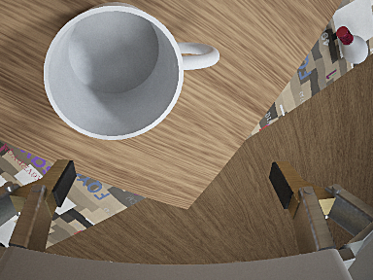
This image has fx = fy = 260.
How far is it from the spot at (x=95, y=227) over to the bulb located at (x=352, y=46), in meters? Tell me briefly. The Euclidean distance from the spot at (x=95, y=227) to the bulb located at (x=352, y=46) measures 1.58 m.
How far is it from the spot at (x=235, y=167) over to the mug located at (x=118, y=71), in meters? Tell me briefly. The Euclidean distance from the spot at (x=235, y=167) to the mug located at (x=118, y=71) measures 1.33 m.
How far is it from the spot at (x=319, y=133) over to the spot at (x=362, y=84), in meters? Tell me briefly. The Euclidean distance from the spot at (x=319, y=133) to the spot at (x=362, y=84) measures 0.48 m.
